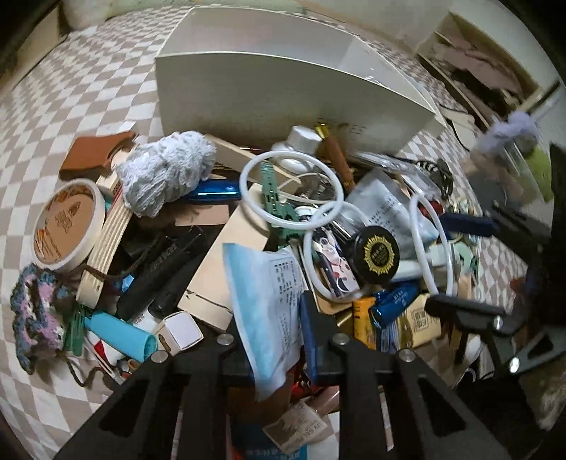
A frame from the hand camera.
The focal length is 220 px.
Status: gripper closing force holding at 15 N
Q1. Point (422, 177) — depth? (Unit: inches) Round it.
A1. 9 inches

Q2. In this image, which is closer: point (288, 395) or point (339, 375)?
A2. point (339, 375)

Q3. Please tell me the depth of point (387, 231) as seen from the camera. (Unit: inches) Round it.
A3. 6 inches

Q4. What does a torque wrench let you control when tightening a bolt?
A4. The amount of torque applied

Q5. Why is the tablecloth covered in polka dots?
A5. It's checkered, not polka-dotted.

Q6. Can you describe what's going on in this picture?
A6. A dark gripper reaches over a cluttered heap of small items, including white rings, packets and a crumpled grey wad. Behind the heap is an open, pale rectangular box, all on a checked cloth. Another dark mechanical part shows at the right edge.

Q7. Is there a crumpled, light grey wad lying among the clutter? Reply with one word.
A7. Yes

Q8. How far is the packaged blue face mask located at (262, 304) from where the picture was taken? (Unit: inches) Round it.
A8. 3 inches

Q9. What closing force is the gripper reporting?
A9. 15 N

